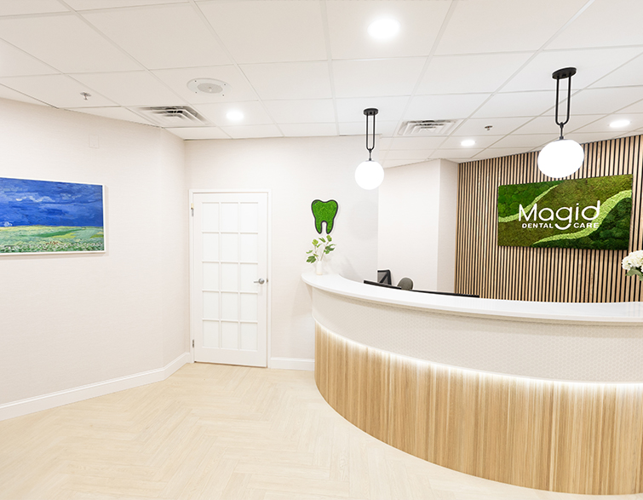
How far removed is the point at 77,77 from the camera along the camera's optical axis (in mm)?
2434

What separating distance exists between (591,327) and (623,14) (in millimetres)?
1738

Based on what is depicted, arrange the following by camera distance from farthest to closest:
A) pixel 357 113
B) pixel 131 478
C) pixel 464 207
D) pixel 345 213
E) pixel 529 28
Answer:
pixel 464 207, pixel 345 213, pixel 357 113, pixel 131 478, pixel 529 28

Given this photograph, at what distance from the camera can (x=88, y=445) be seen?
101 inches

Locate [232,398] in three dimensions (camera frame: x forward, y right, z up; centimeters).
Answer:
(333, -91, -152)

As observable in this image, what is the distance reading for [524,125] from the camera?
3.43m

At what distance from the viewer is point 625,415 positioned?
2.08m

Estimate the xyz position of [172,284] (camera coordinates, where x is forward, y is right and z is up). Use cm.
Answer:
(389, -179, -41)

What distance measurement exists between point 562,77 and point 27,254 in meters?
4.67

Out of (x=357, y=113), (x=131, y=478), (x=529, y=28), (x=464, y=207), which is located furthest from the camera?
(x=464, y=207)

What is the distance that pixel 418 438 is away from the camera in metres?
2.46

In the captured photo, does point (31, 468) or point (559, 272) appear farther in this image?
point (559, 272)

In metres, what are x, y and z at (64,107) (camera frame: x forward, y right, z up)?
(3.06, -2.43, 1.34)

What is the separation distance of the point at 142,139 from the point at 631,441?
16.0ft

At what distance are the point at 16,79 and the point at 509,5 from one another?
133 inches

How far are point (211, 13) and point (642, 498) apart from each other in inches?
154

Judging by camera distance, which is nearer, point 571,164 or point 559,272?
point 571,164

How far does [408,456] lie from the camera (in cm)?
247

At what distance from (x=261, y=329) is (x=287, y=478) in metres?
2.00

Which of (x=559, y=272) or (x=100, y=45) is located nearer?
(x=100, y=45)

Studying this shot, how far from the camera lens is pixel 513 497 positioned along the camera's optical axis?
209 centimetres

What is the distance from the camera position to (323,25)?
182cm

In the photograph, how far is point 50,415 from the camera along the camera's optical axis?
2.99 metres
